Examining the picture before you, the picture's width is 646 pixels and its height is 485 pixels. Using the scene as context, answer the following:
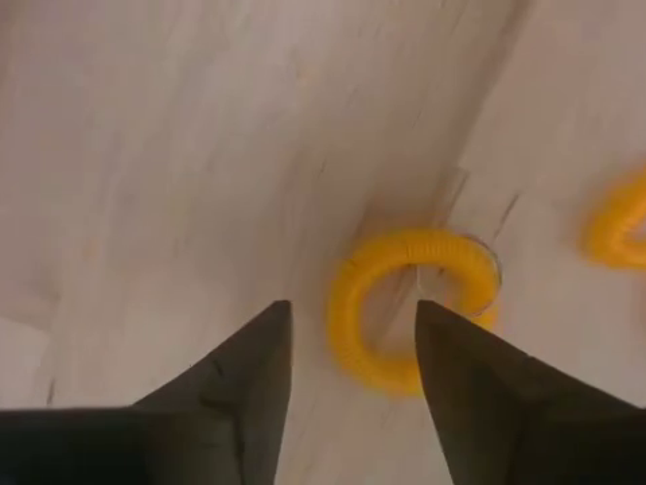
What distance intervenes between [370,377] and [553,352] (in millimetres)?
62

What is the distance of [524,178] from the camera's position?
12.9cm

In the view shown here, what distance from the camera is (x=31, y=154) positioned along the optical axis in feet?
0.385

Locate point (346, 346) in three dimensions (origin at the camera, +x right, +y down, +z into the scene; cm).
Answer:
(0.7, 3.1, 12.8)

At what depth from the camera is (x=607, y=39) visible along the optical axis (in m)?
0.123

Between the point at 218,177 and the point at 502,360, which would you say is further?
the point at 218,177

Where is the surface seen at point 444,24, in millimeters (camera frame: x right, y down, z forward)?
(33, -59, 119)

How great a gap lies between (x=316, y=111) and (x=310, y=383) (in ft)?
0.271

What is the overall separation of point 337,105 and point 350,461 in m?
0.113

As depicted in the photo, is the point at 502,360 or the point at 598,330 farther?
the point at 598,330

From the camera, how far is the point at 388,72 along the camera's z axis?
12.0 cm

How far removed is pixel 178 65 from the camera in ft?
0.380

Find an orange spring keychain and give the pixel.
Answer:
[408,321]

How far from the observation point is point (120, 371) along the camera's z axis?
0.132 m

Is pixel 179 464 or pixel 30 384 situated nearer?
pixel 179 464

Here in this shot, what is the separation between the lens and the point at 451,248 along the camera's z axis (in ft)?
0.406

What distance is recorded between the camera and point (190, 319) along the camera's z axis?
130 mm

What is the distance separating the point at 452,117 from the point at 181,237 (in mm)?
85
